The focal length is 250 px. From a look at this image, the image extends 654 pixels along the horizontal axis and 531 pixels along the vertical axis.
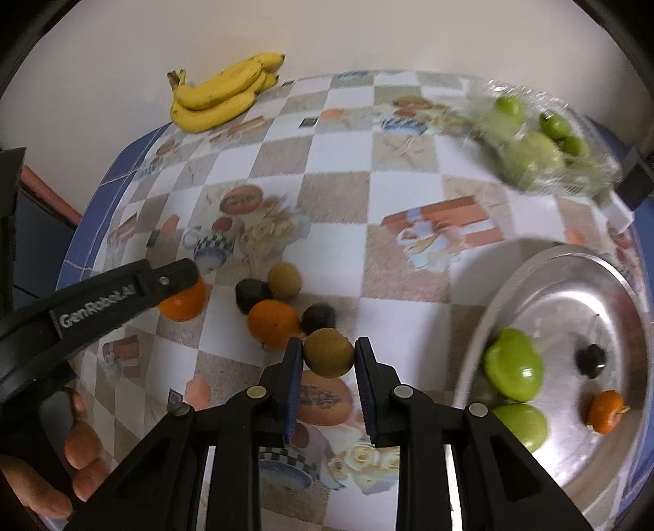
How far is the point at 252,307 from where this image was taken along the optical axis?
0.179 meters

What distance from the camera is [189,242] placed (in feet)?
0.781

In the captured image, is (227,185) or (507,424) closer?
(507,424)

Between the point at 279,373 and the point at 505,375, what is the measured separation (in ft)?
0.418

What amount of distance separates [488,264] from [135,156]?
0.669 m

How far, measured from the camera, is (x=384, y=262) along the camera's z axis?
0.602 feet

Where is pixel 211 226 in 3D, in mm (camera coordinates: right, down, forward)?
(-120, -57, 237)

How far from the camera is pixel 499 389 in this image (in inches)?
4.62

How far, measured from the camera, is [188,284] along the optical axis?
5.44 inches

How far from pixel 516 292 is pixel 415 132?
0.638 feet

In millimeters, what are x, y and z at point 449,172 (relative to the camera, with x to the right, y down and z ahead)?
(115, -101, 198)

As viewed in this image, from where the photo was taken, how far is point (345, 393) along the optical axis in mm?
157

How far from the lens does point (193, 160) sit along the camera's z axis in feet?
0.978

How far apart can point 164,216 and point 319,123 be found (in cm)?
22.8

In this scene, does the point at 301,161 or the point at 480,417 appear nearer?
the point at 480,417

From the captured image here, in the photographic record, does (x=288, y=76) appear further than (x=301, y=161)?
Yes

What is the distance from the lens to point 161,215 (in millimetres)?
271
